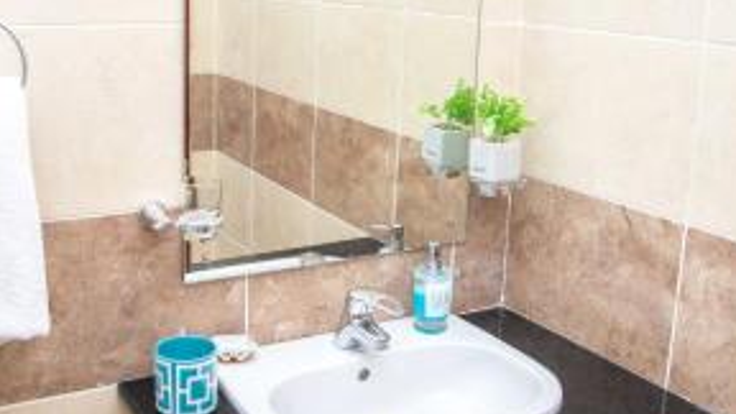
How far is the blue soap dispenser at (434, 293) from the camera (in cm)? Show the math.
Opposite edges: (434, 241), (430, 334)
Real size ~ 17.7 cm
Size in the image = sqrt((434 - 430)**2 + (334 - 241)**2) = 93 px
Focal length ~ 810 px
Depth = focal length * real size / size in the image = 810 * 17.7 / 93 = 154.2 cm
